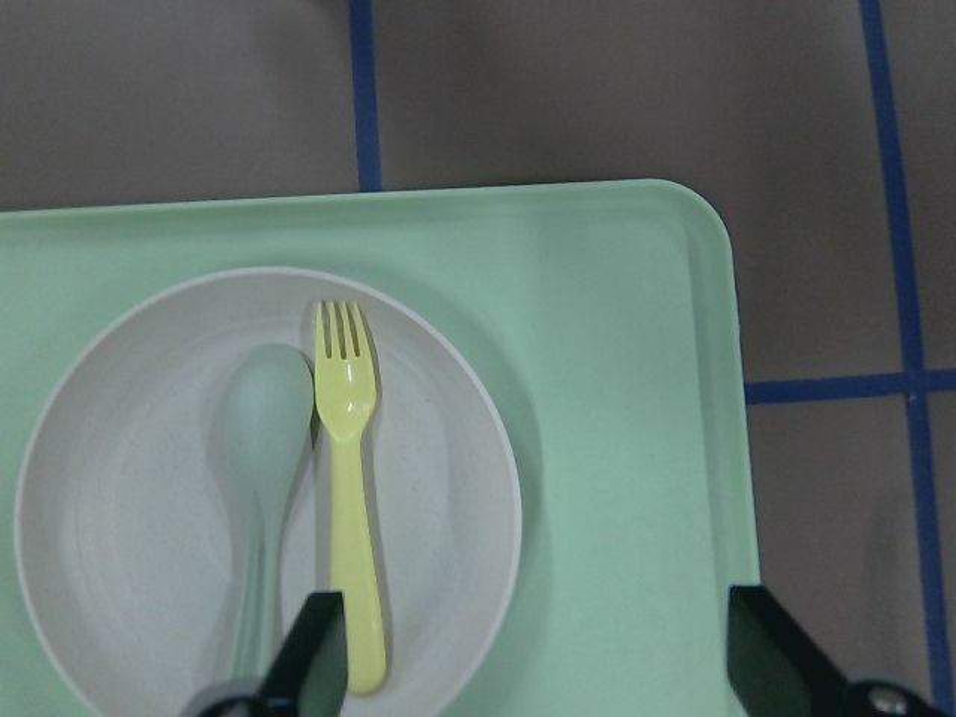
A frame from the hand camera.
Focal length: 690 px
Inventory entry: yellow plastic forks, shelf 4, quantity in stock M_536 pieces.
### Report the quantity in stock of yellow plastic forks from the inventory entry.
M_536 pieces

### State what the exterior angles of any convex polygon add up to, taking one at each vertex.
The exterior angles of any convex polygon add up to 360 degrees.

### Robot, how far up or down in your own frame do you need to shift to line up with the spoon at [262, 450] in cm? Positive means up.
+0.9

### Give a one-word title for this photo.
Cutlery

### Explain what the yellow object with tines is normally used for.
It is a fork, used for picking up food and eating it.

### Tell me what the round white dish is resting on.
a light green tray

